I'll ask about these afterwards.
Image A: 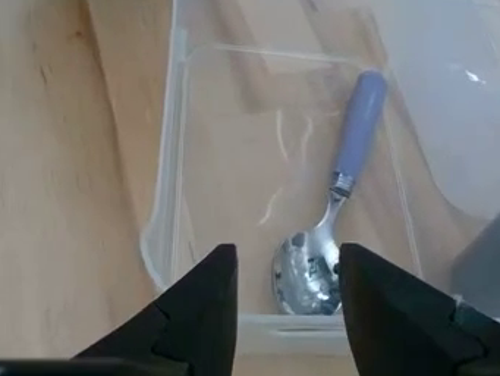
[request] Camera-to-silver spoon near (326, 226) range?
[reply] 9.1 in or so.
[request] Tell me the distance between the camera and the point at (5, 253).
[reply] Estimated at 8.0 in.
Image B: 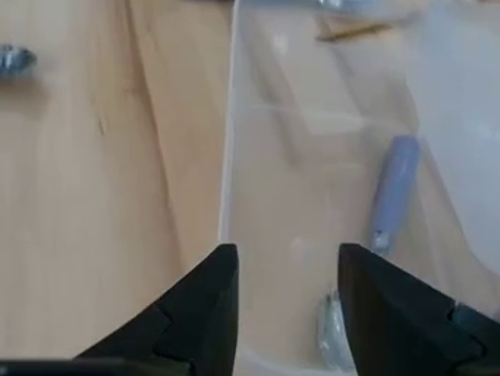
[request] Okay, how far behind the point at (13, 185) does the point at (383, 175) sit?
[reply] It's 1.6 in farther away.
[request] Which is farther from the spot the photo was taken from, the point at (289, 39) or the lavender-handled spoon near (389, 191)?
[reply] That would be the point at (289, 39).
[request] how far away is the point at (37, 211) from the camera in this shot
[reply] Roughly 9.4 in.
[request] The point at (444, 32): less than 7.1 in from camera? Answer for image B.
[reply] No
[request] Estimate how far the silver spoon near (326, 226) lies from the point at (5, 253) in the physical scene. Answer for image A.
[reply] 5.7 in
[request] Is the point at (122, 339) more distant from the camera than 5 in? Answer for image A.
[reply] No
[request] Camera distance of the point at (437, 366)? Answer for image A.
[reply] The point at (437, 366) sits about 2.6 in away.
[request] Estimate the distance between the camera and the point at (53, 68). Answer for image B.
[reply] It's roughly 11.7 in from the lens.
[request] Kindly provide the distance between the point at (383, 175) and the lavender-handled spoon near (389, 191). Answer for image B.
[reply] ~0.5 in
